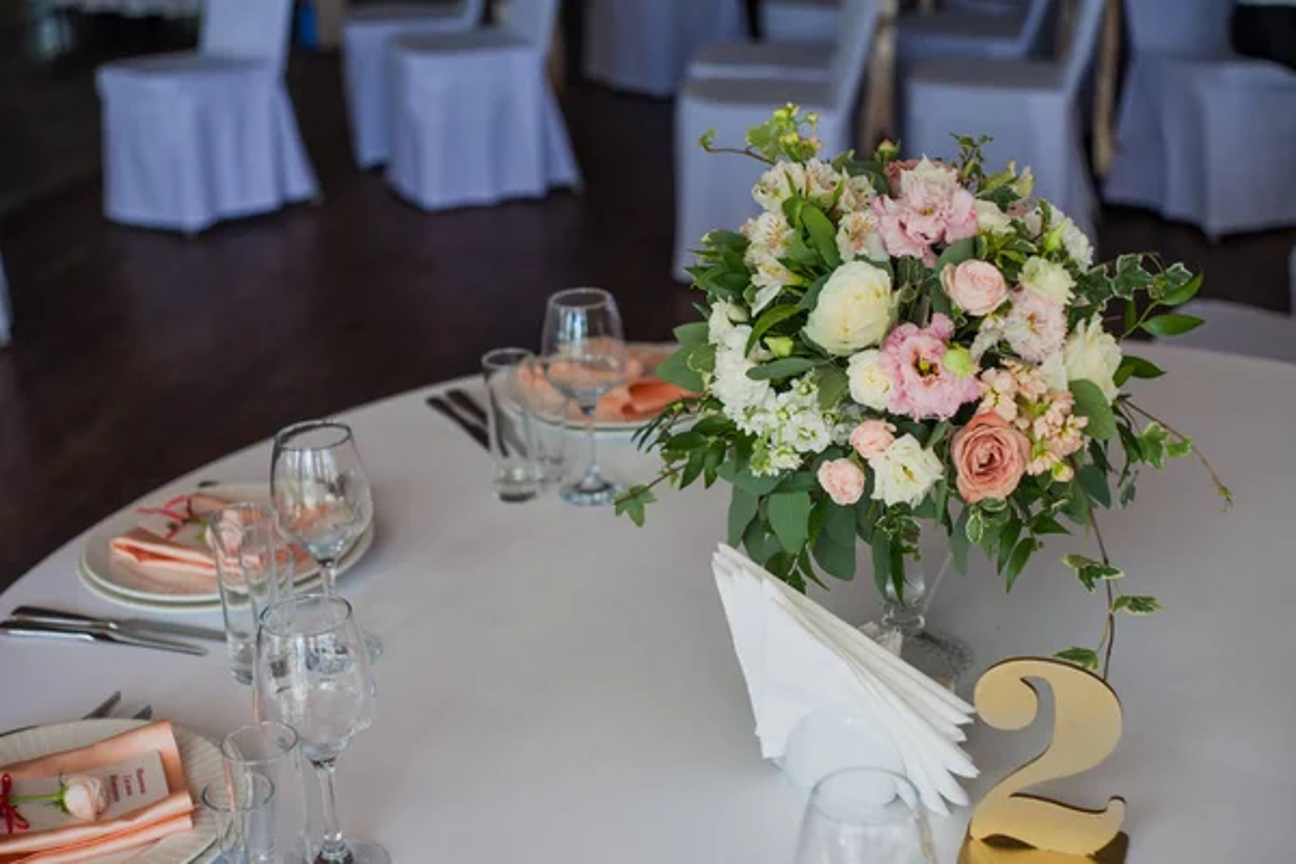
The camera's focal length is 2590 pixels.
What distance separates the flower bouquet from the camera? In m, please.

1.68 metres

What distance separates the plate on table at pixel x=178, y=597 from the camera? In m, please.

2.05 metres

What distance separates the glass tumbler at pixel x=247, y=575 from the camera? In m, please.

1.95 metres

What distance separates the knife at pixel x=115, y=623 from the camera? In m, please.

2.02 metres

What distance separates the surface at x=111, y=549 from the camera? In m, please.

2.12 metres

